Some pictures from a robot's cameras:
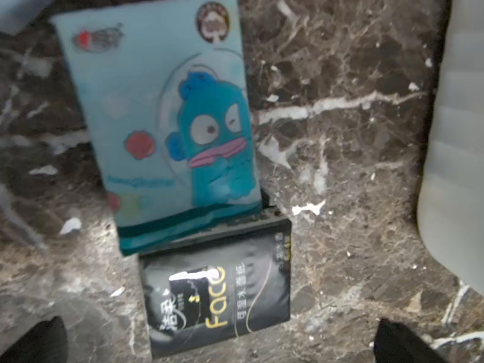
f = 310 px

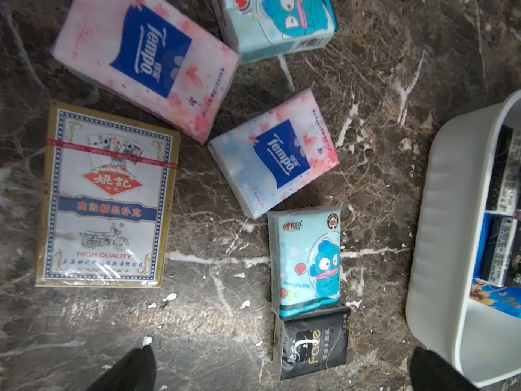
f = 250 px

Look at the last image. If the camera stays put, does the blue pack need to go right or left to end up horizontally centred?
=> left
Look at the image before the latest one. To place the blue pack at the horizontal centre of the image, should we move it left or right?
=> right
